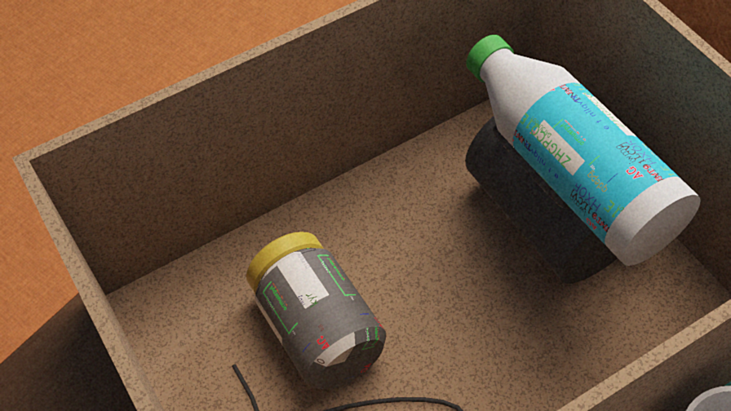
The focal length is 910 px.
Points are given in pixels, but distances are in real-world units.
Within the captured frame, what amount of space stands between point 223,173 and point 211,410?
164mm

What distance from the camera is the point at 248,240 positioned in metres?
0.694

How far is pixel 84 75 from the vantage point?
1788 mm

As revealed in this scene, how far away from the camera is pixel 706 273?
26.20 inches

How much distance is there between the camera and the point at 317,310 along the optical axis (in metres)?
0.589

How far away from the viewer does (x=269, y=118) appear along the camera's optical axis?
625 mm

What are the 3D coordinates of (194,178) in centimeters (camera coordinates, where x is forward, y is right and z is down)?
(62.8, -11.8, -1.8)

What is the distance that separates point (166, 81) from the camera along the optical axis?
5.812ft

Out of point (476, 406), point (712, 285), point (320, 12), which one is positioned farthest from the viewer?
point (320, 12)

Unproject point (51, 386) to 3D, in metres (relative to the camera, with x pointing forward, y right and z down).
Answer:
(0.636, -0.219, 0.127)

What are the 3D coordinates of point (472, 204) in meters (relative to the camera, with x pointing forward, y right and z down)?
(0.706, 0.083, -0.001)

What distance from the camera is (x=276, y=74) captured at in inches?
23.44

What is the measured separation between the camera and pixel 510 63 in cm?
58.5

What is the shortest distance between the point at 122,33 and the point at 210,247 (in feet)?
4.180

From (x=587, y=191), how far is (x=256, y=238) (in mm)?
271

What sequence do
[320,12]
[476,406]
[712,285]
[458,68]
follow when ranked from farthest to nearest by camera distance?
[320,12]
[458,68]
[712,285]
[476,406]

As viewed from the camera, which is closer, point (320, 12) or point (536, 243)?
point (536, 243)

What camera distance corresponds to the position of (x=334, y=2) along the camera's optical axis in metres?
1.880

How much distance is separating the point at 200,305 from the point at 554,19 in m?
0.341

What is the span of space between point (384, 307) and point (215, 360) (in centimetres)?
12.6

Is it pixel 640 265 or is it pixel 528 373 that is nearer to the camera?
pixel 528 373

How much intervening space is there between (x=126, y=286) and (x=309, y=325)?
0.167m

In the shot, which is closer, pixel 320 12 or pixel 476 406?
pixel 476 406
